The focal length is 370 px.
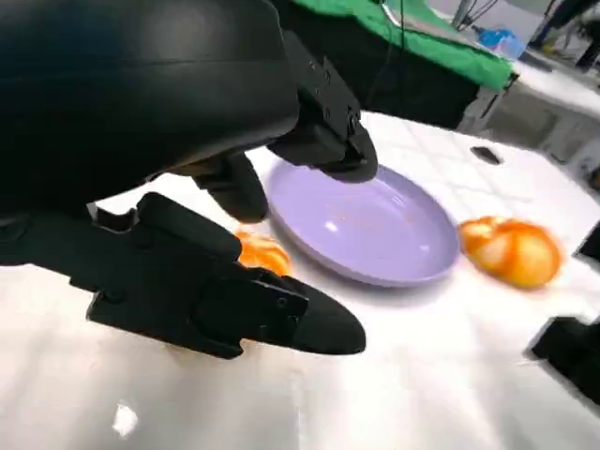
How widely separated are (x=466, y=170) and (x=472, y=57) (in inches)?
19.93

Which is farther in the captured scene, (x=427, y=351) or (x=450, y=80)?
(x=450, y=80)

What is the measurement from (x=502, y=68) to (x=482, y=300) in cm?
83.5

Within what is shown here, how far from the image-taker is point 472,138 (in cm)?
72.4

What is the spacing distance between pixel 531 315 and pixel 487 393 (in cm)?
12.3

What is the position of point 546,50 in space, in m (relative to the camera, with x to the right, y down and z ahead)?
(1.474, -1.083, 2.229)

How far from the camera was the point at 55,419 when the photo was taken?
17.3cm

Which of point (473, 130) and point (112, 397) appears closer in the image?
point (112, 397)

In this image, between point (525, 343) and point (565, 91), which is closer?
point (525, 343)

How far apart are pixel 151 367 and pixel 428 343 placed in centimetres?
19.6

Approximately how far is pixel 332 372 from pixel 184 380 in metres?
0.091

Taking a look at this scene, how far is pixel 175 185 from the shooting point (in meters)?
0.336

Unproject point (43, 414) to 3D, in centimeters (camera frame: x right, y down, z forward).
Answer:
(-12.4, 9.0, 17.3)

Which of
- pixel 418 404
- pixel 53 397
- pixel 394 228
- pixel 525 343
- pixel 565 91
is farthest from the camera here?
pixel 565 91

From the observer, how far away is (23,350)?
192mm

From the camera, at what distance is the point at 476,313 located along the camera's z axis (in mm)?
325

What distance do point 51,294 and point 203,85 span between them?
216mm

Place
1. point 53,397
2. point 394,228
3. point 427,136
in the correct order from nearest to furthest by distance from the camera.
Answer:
point 53,397
point 394,228
point 427,136

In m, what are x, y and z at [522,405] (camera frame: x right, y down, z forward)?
(0.157, 0.130, 0.263)

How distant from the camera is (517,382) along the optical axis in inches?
10.96

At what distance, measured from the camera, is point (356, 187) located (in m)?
0.422

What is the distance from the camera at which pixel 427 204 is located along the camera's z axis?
41.2 centimetres

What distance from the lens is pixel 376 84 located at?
0.932 metres
